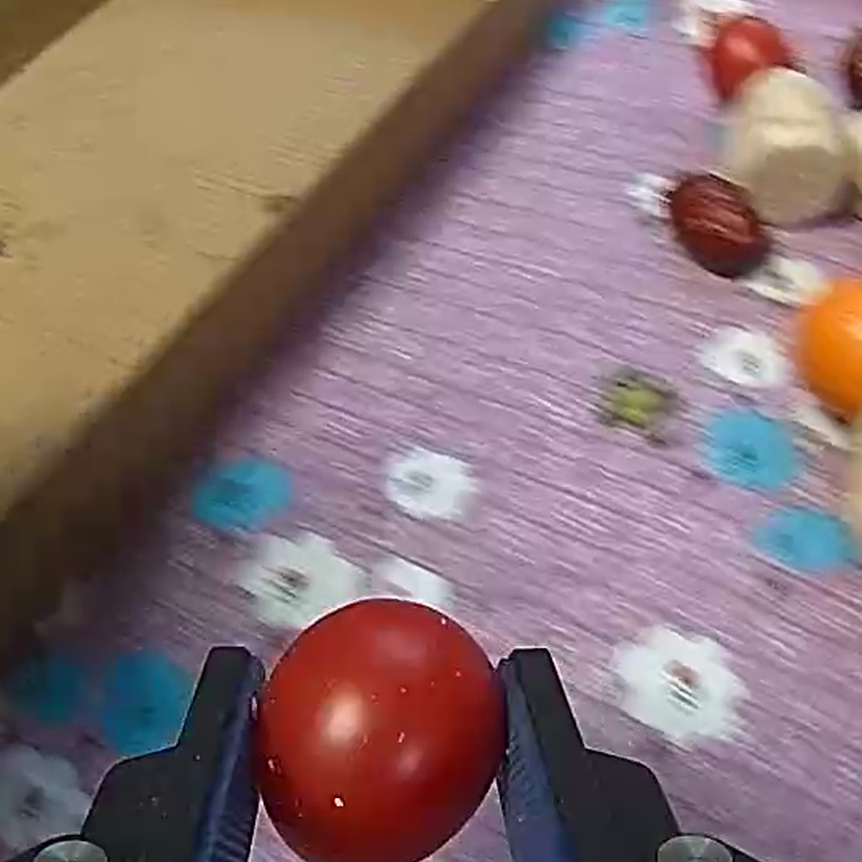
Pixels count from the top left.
### How far should the jaws open to grab the tomato seen at (387, 711)? (in cm)
about 2.9 centimetres

